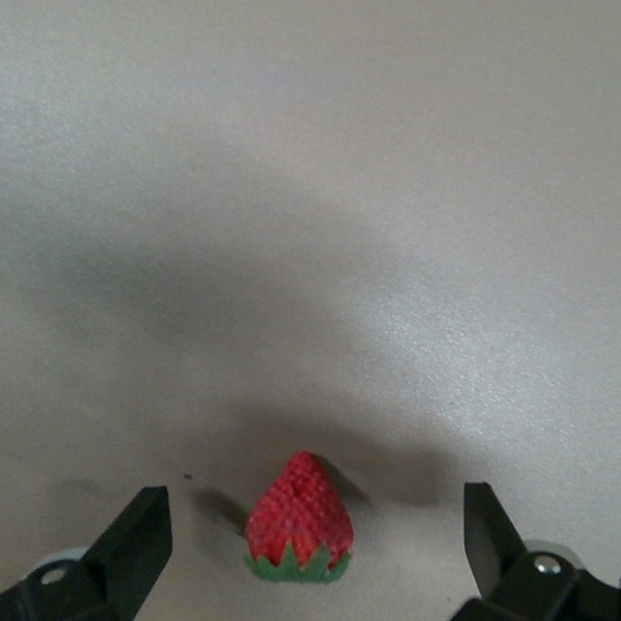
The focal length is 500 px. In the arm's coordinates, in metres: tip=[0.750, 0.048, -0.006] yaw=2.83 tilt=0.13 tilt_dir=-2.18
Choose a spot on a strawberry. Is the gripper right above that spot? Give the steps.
Strawberry: pixel (298, 531)
Going straight down, the gripper lands at: (318, 494)
Error right in the image ~ -0.005 m
Error up in the image ~ -0.001 m
Image right, in the arm's axes = (cos(yaw), sin(yaw)) = (cos(2.83), sin(2.83)) = (-0.952, 0.307)
Image up, in the arm's axes = (-sin(yaw), cos(yaw)) = (-0.307, -0.952)
Move = error right * image right + error up * image up = -0.005 * (-0.952, 0.307) + (-0.001) * (-0.307, -0.952) = (0.005, -0.001) m
Goal = tip + move = (0.750, 0.048) + (0.005, -0.001) = (0.755, 0.047) m
Length of the move = sqrt(0.005**2 + (-0.001)**2) = 0.005 m
Lined up (within 0.02 m)? 0.005 < 0.02, so yes
